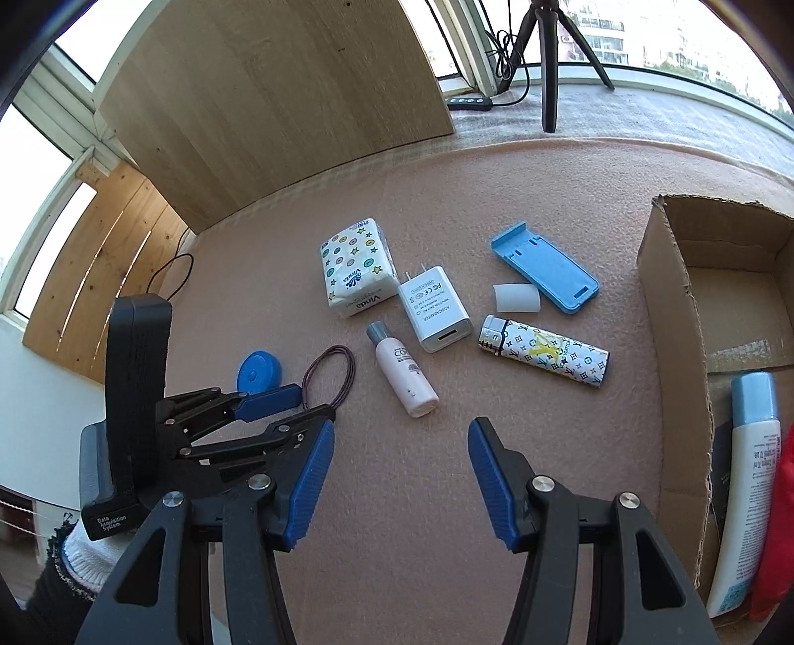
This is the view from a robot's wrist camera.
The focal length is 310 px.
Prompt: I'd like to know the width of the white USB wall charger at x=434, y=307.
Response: 3.3 centimetres.

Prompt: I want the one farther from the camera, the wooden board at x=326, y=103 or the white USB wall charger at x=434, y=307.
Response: The wooden board.

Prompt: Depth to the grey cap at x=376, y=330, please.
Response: 21.0 centimetres.

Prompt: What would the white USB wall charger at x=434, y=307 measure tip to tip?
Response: 5.0 centimetres.

